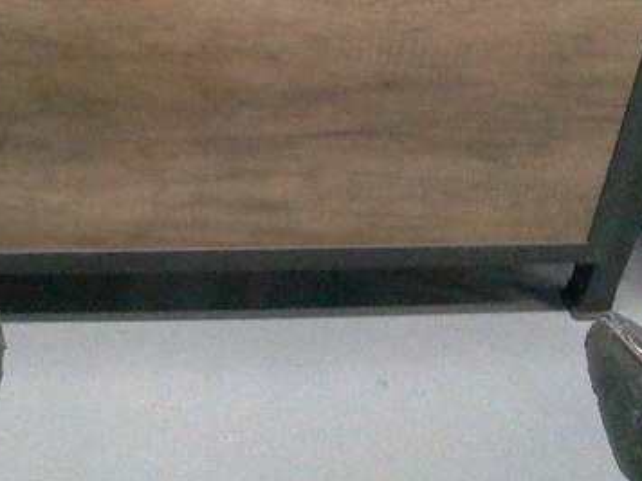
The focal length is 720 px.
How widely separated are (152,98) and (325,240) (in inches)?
9.83

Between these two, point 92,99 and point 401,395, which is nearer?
point 92,99

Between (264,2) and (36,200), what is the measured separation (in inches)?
12.18

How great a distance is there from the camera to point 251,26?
62.7cm

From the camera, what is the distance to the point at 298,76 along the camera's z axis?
0.66 m

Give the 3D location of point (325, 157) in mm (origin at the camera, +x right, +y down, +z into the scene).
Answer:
(4, -84, 724)

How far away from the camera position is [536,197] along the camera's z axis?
794 mm

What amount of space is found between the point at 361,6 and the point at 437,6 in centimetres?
6.8

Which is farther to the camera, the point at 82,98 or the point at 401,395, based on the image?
the point at 401,395

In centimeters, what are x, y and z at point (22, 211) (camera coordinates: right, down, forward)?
(-30.9, -2.9, 71.4)

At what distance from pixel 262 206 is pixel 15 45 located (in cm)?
29.2

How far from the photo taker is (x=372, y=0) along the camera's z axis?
629mm

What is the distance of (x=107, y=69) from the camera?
0.63m

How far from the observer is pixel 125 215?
73.4cm

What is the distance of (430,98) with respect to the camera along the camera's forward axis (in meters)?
0.70

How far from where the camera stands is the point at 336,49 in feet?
2.14

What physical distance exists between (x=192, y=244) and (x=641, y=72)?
0.48 meters

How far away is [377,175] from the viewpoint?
746mm

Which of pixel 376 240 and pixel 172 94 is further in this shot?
pixel 376 240

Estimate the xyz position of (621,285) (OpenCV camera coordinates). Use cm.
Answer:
(38.4, 5.6, 98.7)

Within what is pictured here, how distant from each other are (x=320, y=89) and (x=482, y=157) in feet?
0.62
